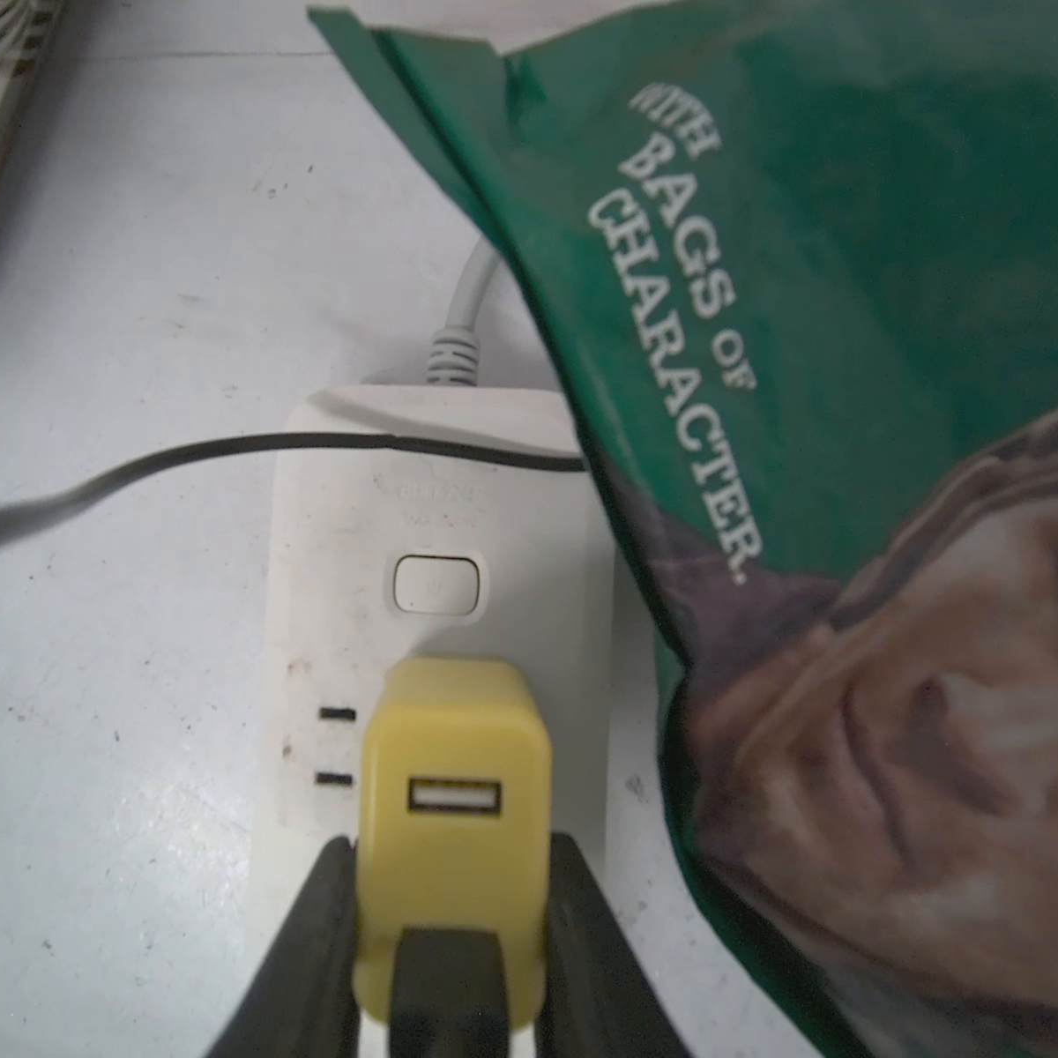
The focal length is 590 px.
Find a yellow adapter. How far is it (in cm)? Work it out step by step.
Location: (450, 850)
Edges: (358, 839), (548, 846)
Apparent size = sqrt((548 - 358)**2 + (846 - 839)**2) = 190 px
Physical size ~ 2.4 cm
Depth = focal length * physical size / apparent size = 590 * 2.4 / 190 = 7.5 cm
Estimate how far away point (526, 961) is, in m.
0.07
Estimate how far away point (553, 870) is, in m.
0.08
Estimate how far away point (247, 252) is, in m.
0.16
